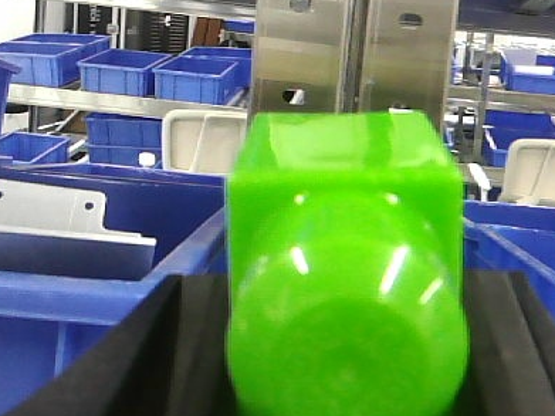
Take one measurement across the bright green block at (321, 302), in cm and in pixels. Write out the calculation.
Physical size: about 2.9 cm
Opposite edges: (231, 303), (458, 301)
Size in the image = sqrt((458 - 231)^2 + (303 - 301)^2) = 227 px
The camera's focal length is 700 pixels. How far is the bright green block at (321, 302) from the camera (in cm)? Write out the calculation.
Depth = focal length * physical size / size in the image = 700 * 2.9 / 227 = 8.9 cm
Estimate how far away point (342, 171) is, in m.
0.092
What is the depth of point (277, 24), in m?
0.352
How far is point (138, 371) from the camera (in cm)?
8.9
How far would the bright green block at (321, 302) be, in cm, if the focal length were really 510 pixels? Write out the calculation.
Depth = focal length * physical size / size in the image = 510 * 2.9 / 227 = 6.5 cm
